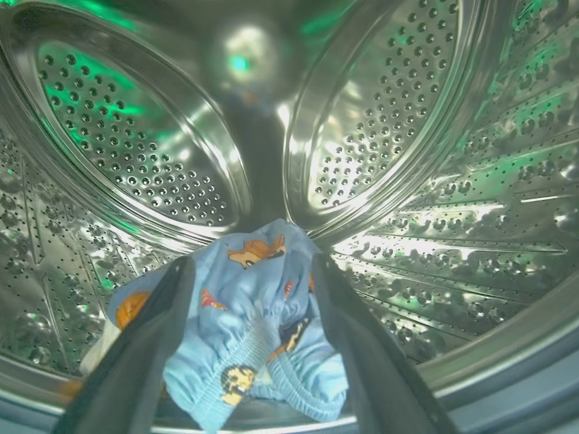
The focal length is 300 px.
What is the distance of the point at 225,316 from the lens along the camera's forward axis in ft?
0.46

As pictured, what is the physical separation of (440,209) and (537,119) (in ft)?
0.38

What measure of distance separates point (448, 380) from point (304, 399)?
0.08 metres

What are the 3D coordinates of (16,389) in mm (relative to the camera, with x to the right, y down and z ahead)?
(-114, 73, 110)

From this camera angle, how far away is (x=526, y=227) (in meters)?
0.27

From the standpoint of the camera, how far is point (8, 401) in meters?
0.10

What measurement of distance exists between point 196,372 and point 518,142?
1.077 ft

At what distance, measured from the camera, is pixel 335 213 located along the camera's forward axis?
0.41 m

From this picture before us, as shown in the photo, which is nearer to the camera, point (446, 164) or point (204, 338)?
point (204, 338)

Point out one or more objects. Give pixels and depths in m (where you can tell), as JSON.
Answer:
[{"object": "steel drum", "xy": [136, 139]}, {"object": "clothes", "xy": [250, 313], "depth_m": 0.148}]

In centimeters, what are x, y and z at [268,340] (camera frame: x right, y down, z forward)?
(-1.0, 6.0, 14.2)

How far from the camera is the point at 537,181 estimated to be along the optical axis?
0.27 meters

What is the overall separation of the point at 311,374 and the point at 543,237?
0.755 feet

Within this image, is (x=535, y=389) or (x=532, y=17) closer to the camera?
(x=535, y=389)

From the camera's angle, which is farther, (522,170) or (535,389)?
(522,170)

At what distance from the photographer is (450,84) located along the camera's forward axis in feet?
1.06

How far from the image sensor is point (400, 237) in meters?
0.36

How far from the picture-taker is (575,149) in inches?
9.57
